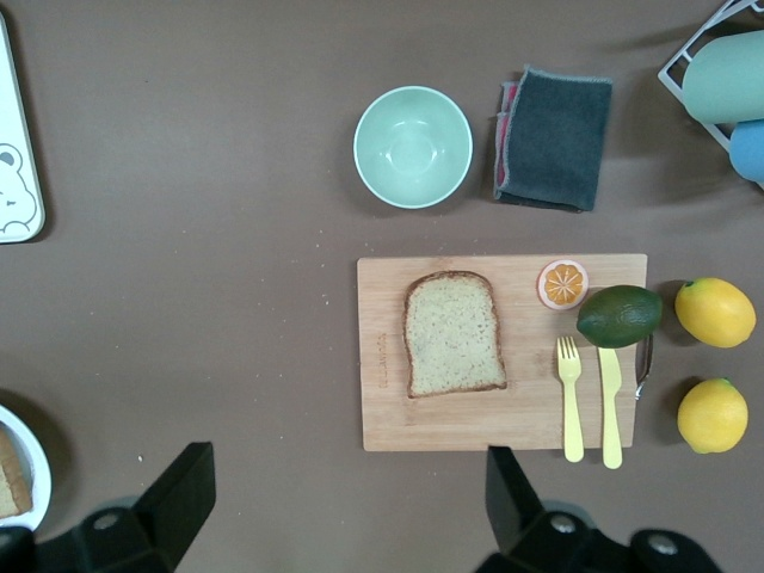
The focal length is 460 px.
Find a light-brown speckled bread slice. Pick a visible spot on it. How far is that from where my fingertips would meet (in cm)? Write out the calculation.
Where the fingertips would meet: pixel (354, 456), depth ~ 16.4 cm
Light-brown speckled bread slice: pixel (449, 309), depth ~ 53.3 cm
Forward = object depth - fingertip depth = 53.3 - 16.4 = 36.9 cm
Right of the fingertips ~ 8.5 cm
Down from the fingertips ~ -3.5 cm
Distance = sqrt(forward**2 + right**2 + down**2) = sqrt(36.9**2 + 8.5**2 + (-3.5)**2) = 38.0 cm
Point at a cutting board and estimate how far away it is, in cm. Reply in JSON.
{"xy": [518, 417], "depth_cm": 55.6}
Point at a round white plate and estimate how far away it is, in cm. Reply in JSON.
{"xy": [36, 468], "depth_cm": 56.6}
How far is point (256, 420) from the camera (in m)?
0.581
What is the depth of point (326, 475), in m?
0.591
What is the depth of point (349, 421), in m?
0.577
